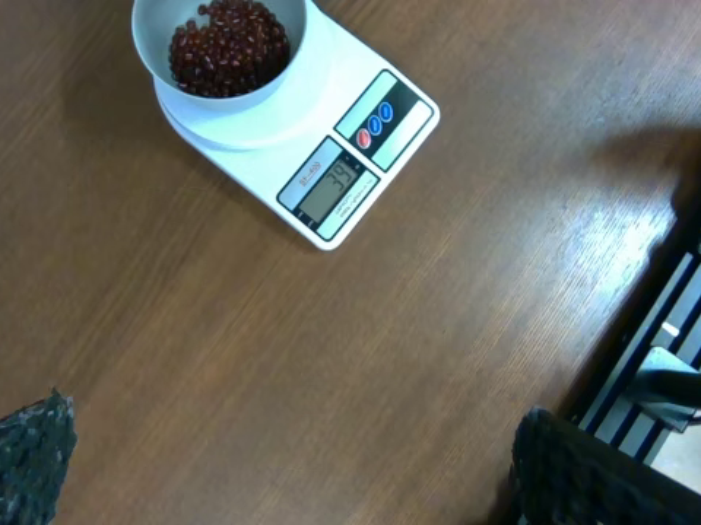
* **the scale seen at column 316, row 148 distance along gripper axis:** 30.8 cm
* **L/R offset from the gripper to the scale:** Right 1.1 cm
